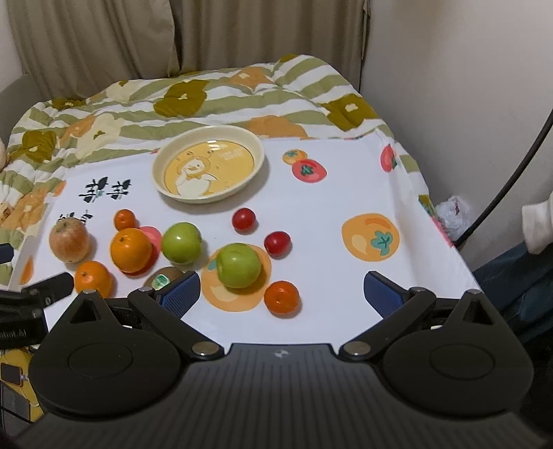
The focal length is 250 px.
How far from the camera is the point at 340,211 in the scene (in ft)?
1.233

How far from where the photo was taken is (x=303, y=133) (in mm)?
783

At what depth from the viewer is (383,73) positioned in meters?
1.080

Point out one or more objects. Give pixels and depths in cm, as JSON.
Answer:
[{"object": "striped quilt", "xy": [207, 99], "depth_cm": 89.1}, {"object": "cream bowl", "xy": [255, 152], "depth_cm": 43.4}, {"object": "white cloth", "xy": [328, 193], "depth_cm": 40.0}]

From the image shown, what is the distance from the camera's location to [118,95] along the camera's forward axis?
107.1 centimetres

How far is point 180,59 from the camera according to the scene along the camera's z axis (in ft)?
3.611

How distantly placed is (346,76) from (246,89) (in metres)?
0.720

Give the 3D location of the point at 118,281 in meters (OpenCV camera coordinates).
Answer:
(-0.221, 0.094, 0.294)

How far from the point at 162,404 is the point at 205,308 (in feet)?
0.864

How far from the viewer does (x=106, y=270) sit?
276mm

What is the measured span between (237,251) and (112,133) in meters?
0.883

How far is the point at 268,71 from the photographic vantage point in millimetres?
1158

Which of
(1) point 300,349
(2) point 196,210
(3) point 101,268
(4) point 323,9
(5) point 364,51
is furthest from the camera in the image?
(5) point 364,51

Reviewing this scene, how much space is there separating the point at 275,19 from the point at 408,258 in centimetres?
133.1

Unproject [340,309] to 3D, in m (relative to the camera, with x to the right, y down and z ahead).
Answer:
(0.072, 0.114, 0.281)

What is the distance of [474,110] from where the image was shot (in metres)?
0.586

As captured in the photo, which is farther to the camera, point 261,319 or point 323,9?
point 323,9

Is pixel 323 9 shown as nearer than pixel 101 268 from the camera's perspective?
No
